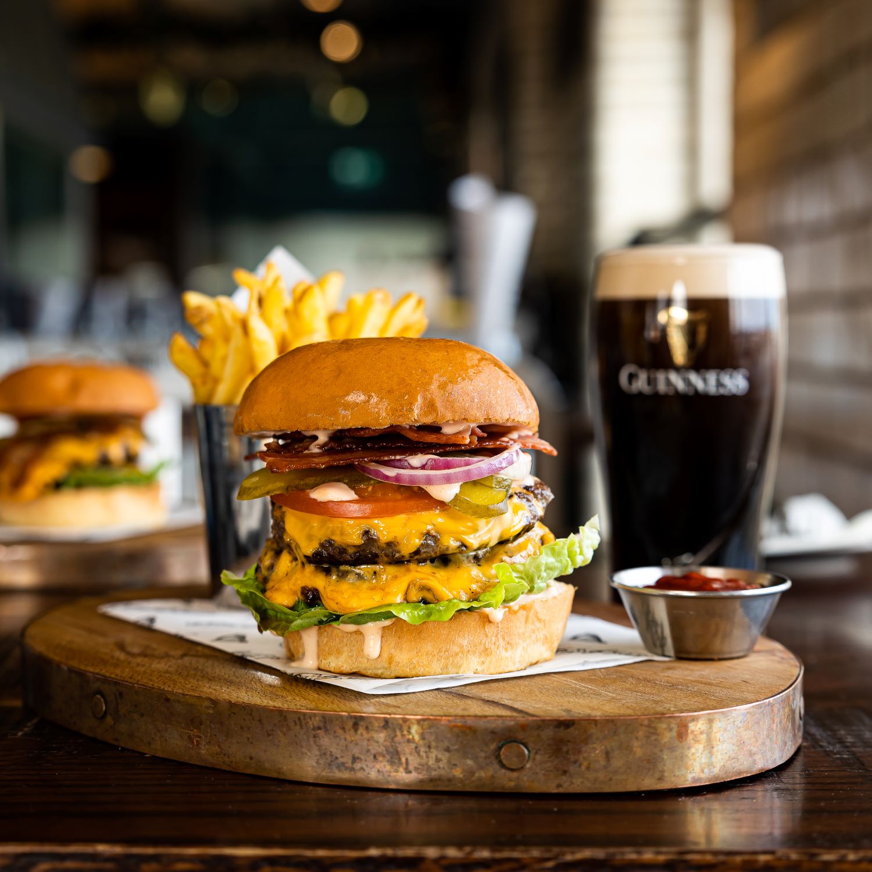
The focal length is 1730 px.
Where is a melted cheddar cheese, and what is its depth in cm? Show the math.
Location: (392, 576)
Edge pixels: (267, 589), (552, 540)
Span in the image = √((552 − 267)² + (589 − 540)²) = 289 px
True span ≈ 10.9 cm
Distance = focal length × true span / span in the image = 1730 × 10.9 / 289 = 65.2 cm
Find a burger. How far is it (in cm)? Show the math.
Location: (403, 511)
Edge pixels: (306, 346), (497, 671)
Span in the image = √((497 − 306)² + (671 − 346)²) = 377 px
True span ≈ 14.2 cm
Distance = focal length × true span / span in the image = 1730 × 14.2 / 377 = 65.2 cm
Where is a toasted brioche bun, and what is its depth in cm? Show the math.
Location: (382, 387)
Edge pixels: (243, 395), (523, 385)
Span in the image = √((523 − 243)² + (395 − 385)²) = 280 px
True span ≈ 10.4 cm
Distance = focal length × true span / span in the image = 1730 × 10.4 / 280 = 64.3 cm
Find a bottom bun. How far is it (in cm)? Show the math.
Location: (444, 642)
Edge pixels: (292, 657), (564, 626)
Span in the image = √((564 − 292)² + (657 − 626)²) = 274 px
True span ≈ 10.3 cm
Distance = focal length × true span / span in the image = 1730 × 10.3 / 274 = 65.0 cm
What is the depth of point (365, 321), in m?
0.804
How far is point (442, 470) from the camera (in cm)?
64.9
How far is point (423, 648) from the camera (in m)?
0.645
